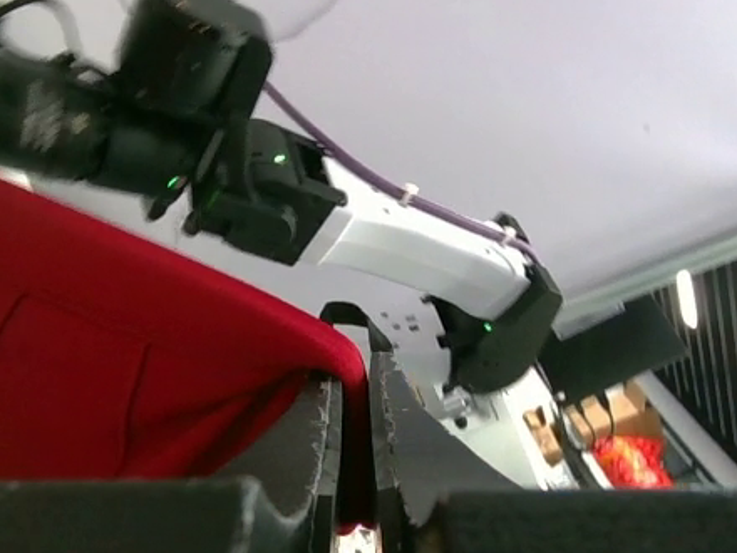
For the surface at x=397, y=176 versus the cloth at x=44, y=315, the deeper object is the surface at x=397, y=176.
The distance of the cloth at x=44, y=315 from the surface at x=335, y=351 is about 66 millimetres.
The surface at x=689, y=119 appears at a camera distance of 845 millimetres.
